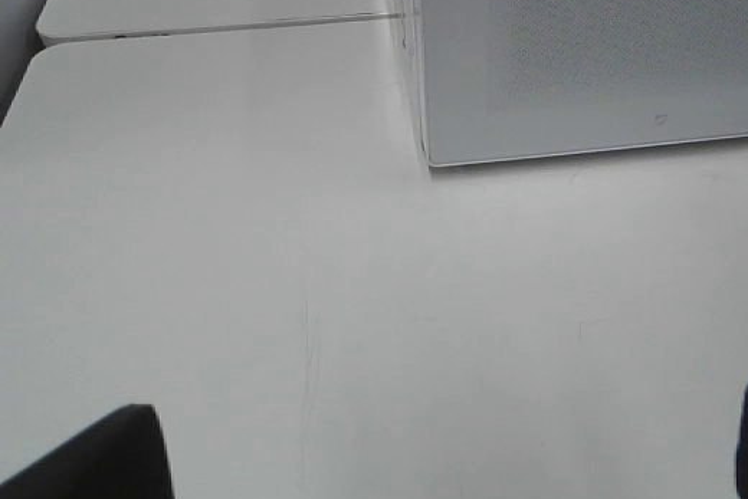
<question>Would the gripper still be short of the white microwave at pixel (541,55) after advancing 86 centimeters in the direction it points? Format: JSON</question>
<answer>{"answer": false}</answer>
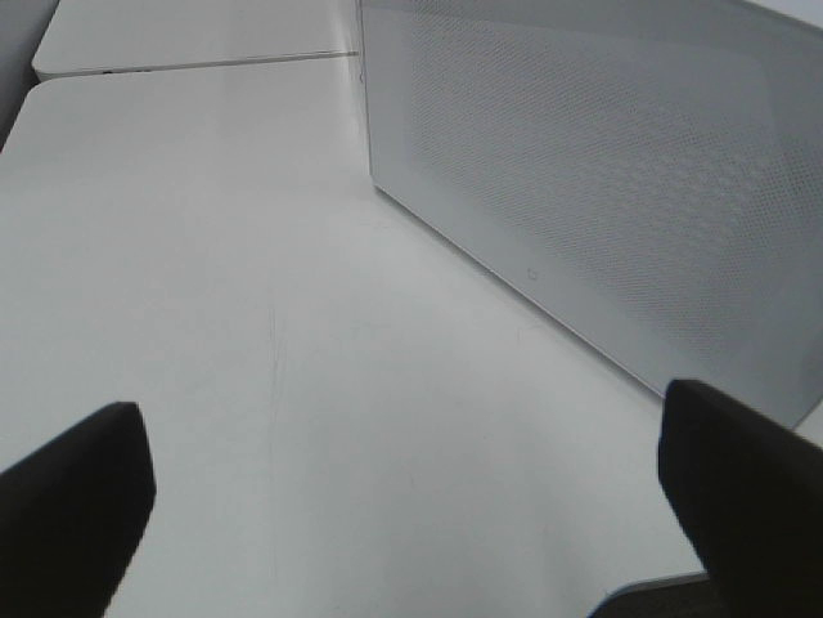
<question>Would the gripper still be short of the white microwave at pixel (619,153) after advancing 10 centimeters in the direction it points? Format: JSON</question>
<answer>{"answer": true}</answer>
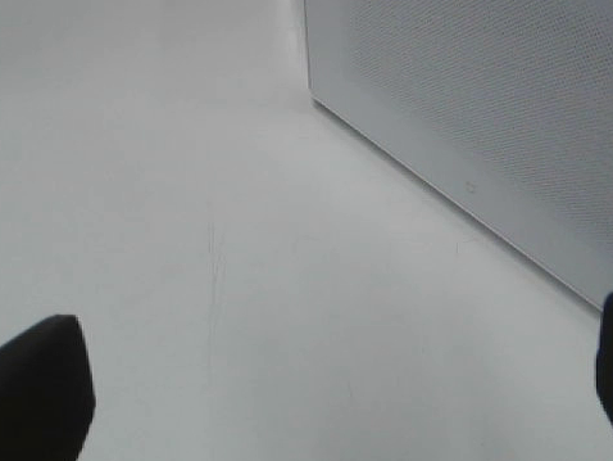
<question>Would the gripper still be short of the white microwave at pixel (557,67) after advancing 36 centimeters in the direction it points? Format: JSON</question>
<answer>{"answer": false}</answer>
